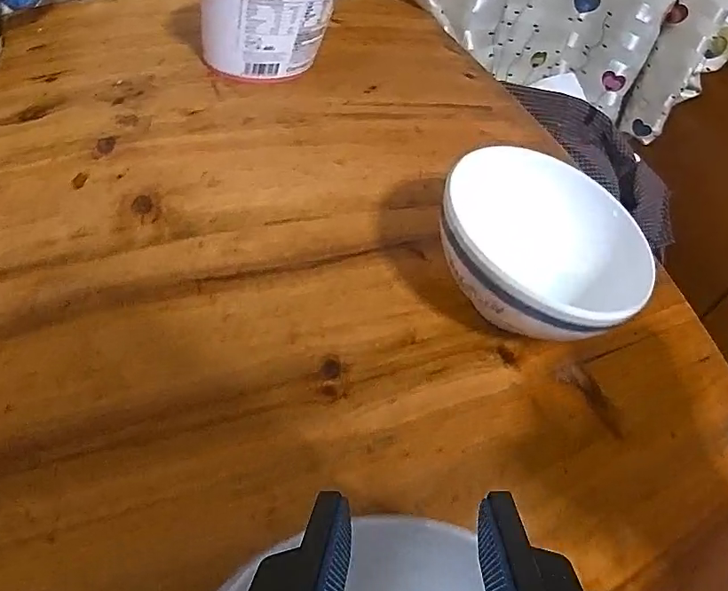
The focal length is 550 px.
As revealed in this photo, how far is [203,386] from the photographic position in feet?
0.730

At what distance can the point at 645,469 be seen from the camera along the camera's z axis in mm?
242

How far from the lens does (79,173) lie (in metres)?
0.286

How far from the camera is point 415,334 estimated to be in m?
0.264

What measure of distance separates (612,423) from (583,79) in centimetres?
80.9

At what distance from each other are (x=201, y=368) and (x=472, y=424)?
124 millimetres

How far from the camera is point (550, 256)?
28.3cm

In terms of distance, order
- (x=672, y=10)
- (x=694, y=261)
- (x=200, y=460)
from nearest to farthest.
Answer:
(x=200, y=460), (x=672, y=10), (x=694, y=261)

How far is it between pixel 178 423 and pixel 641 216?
688mm

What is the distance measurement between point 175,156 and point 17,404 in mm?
174

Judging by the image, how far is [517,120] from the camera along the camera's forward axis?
434 mm

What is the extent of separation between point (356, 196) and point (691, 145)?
85.1 centimetres

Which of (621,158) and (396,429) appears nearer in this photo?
(396,429)

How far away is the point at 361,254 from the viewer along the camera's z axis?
0.290 m

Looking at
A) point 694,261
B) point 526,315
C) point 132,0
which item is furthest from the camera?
point 694,261

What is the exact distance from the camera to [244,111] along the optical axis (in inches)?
13.92

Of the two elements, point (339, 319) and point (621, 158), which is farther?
point (621, 158)

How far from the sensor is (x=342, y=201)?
0.314m

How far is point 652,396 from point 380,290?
16.5 cm

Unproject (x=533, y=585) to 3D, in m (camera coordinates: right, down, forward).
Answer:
(0.028, 0.048, 0.078)

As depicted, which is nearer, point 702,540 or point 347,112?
point 702,540

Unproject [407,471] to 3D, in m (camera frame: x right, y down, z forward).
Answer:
(0.018, 0.073, 0.217)

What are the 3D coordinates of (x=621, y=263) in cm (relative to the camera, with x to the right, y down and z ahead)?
(13.3, -1.9, 26.3)
